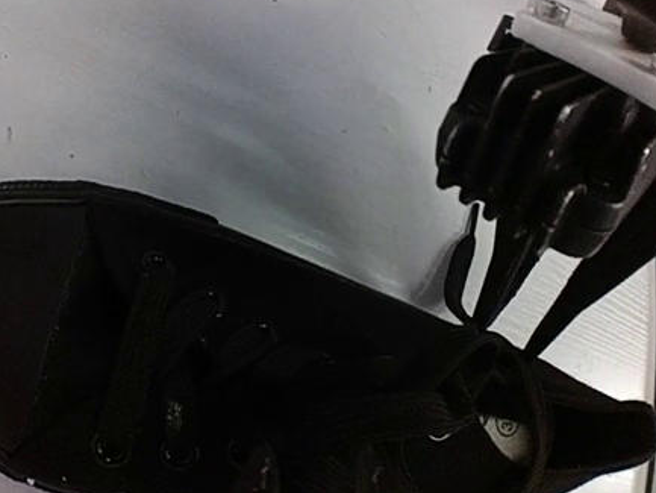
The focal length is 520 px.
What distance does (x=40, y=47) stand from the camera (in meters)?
0.163

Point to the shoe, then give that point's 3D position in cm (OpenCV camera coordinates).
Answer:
(81, 345), at (-5.5, 2.3, 10.6)

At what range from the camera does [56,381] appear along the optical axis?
4.00 inches

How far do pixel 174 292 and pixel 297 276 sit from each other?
40mm

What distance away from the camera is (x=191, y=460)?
0.114 meters

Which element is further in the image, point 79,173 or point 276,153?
point 276,153

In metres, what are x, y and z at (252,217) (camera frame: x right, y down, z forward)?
(-0.028, -0.010, 0.188)

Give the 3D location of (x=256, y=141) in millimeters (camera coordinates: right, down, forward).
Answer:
(-28, -41, 197)

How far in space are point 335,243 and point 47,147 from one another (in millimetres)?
113

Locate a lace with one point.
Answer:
(444,420)

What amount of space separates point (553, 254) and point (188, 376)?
21.7 cm

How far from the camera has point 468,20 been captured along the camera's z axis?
0.959ft

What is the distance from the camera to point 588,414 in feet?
0.517

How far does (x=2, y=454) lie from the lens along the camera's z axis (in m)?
0.098

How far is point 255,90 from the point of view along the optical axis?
0.203 metres

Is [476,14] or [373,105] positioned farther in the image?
[476,14]

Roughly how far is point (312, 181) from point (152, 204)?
8.0 centimetres

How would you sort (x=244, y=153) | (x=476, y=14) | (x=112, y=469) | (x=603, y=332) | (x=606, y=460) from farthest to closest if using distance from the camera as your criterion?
(x=476, y=14)
(x=603, y=332)
(x=244, y=153)
(x=606, y=460)
(x=112, y=469)

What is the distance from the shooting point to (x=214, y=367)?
119mm
